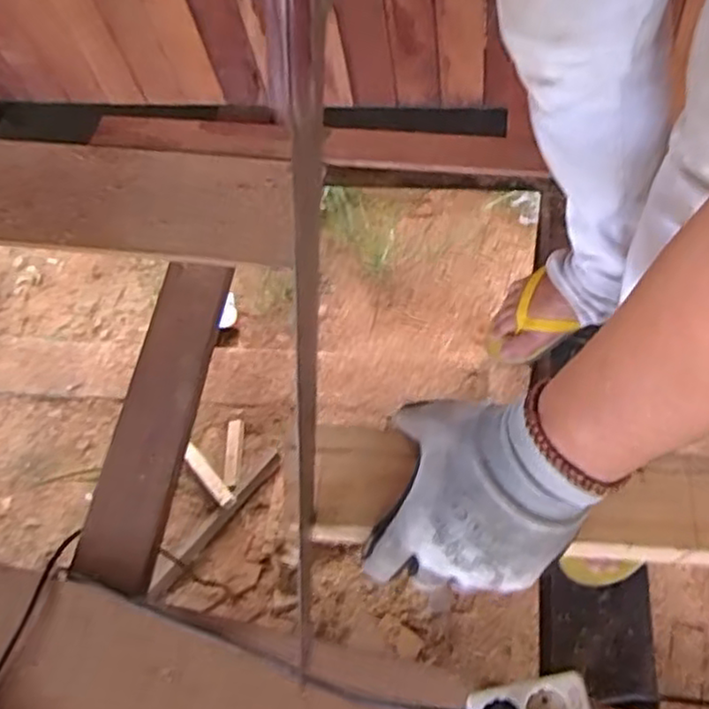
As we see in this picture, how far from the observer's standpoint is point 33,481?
187.4cm

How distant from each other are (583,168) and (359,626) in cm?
120.0

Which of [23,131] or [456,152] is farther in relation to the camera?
[23,131]

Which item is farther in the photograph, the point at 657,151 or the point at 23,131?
the point at 23,131

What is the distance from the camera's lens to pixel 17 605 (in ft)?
2.597

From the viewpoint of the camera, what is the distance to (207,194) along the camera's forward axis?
1030mm

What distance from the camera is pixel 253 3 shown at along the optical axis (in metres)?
0.928

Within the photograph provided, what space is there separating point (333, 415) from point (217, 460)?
295 millimetres

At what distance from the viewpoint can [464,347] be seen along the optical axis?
5.959 ft

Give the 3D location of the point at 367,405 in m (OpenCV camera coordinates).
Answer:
(0.041, 0.124, 1.785)

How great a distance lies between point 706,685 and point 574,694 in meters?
0.963

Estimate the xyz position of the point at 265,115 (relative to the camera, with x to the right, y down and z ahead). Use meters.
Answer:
(-0.137, -0.381, 1.102)

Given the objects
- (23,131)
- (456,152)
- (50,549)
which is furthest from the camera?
(50,549)

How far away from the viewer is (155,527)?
0.829m

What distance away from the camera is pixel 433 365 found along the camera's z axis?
71.59 inches

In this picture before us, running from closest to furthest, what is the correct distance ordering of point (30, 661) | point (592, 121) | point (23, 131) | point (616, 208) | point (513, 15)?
point (513, 15), point (592, 121), point (616, 208), point (30, 661), point (23, 131)

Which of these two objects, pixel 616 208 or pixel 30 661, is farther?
pixel 30 661

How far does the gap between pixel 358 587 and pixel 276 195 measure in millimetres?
944

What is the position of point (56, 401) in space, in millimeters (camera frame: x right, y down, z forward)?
(-771, 114, 1957)

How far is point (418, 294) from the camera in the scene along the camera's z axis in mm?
1932

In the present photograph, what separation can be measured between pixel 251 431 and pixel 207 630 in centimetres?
104.1

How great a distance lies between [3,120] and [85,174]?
0.303m

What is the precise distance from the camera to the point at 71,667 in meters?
0.757
